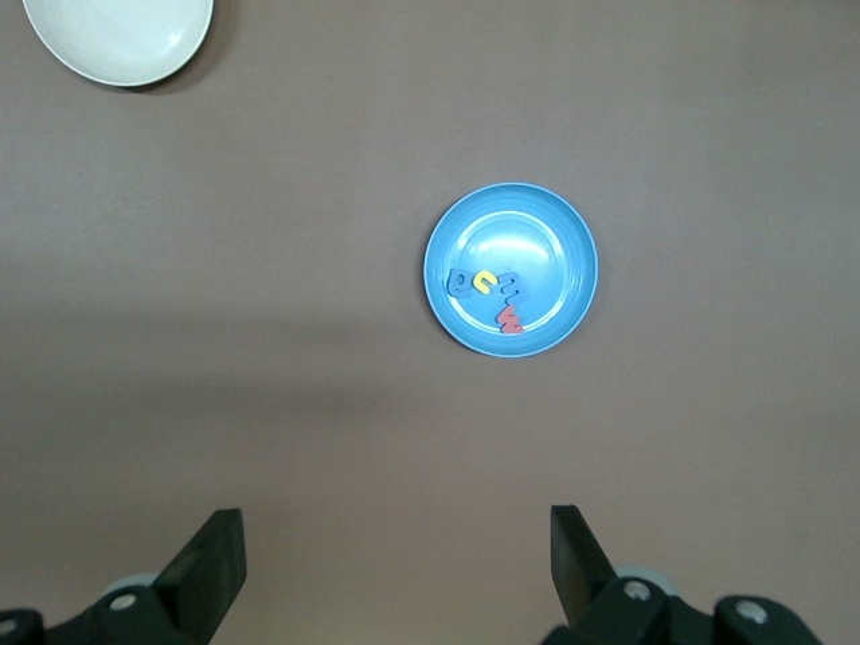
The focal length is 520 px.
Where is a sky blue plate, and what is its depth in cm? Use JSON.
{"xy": [512, 251], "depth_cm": 60.2}
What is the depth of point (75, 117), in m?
0.575
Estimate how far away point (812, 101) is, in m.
0.592
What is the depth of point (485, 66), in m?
0.580
